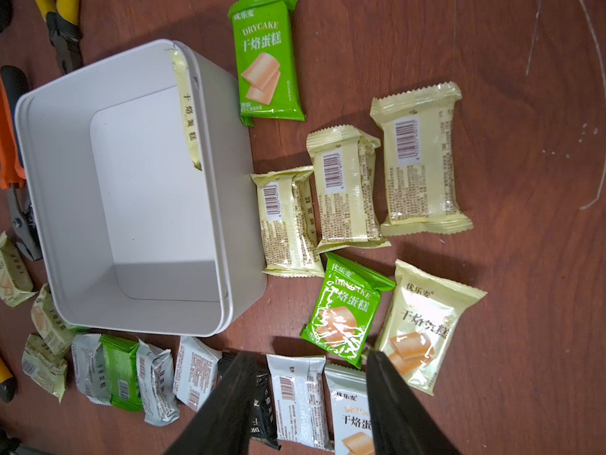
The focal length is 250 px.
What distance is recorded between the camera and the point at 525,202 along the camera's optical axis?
150mm

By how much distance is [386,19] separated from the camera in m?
0.16

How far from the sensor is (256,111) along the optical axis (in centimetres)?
18.9

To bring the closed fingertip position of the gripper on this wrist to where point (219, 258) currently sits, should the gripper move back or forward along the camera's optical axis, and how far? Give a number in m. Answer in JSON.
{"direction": "forward", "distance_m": 0.073}

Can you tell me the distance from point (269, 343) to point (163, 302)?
0.12 metres

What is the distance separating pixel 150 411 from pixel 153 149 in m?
0.25

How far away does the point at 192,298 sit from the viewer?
25.4 cm

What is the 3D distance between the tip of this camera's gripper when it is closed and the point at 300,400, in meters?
0.14

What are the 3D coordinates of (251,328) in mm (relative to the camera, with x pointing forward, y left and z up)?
(236, 47, -86)

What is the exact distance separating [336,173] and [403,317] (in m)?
0.10

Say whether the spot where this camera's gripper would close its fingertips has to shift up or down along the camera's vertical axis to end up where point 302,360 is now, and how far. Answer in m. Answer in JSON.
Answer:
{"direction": "down", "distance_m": 0.053}

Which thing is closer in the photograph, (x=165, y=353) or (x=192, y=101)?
(x=192, y=101)

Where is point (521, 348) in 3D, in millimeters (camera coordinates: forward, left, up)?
(162, -145, -75)

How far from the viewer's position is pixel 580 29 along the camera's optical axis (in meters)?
0.13

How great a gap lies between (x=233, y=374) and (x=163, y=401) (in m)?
0.25

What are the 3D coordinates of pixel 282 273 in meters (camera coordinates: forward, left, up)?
(0.206, 0.016, -0.035)

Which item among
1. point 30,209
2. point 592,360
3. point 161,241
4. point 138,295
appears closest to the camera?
point 592,360

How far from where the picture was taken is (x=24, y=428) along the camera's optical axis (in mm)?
422

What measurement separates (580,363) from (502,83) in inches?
6.66

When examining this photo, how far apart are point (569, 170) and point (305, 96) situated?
0.17 meters

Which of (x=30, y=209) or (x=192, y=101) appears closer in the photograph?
(x=192, y=101)

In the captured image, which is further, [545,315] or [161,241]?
[161,241]

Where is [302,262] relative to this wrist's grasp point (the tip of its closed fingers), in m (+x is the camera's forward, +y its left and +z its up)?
(0.097, 0.006, 0.025)

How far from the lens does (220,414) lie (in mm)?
67

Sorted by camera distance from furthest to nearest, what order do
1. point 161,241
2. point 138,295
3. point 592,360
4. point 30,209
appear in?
point 30,209 > point 138,295 > point 161,241 > point 592,360

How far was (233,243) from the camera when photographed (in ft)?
0.60

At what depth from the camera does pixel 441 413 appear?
187mm
